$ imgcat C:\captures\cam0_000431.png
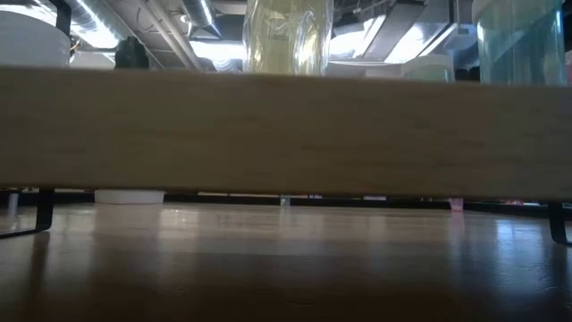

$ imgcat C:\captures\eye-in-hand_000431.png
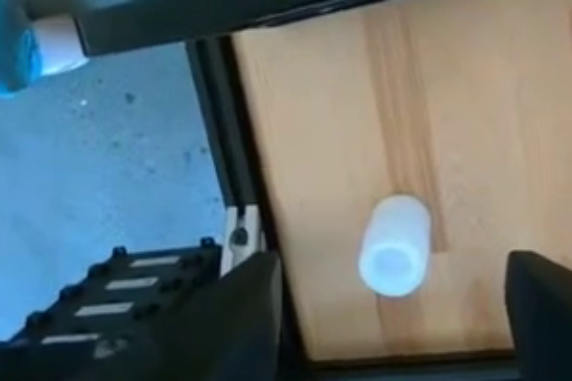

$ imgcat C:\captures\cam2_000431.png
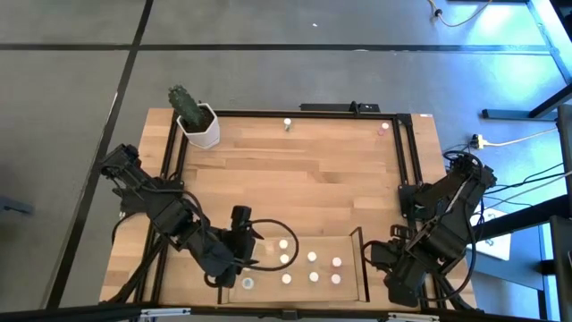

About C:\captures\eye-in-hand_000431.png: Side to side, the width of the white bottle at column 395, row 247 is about 1.4 in.
